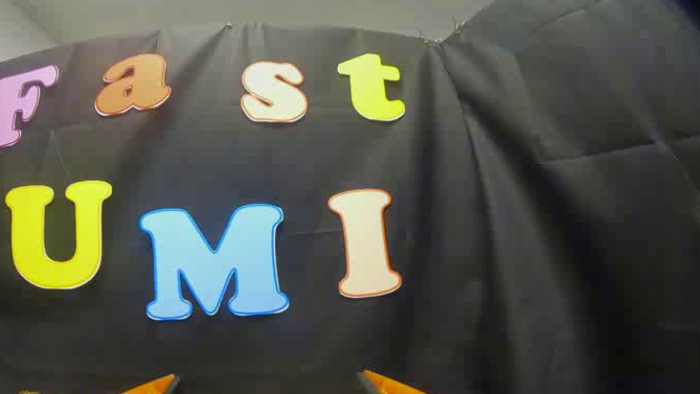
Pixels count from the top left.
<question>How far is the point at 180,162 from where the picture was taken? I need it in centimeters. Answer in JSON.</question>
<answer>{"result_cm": 76.8}</answer>
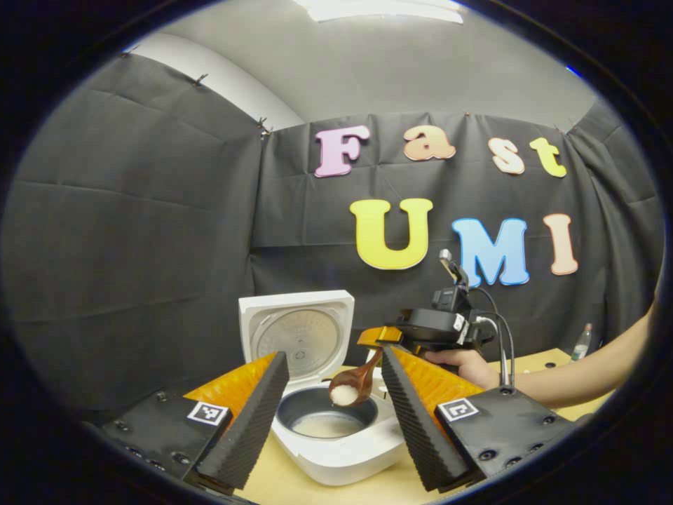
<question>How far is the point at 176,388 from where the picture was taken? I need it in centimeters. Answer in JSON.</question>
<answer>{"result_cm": 54.7}</answer>
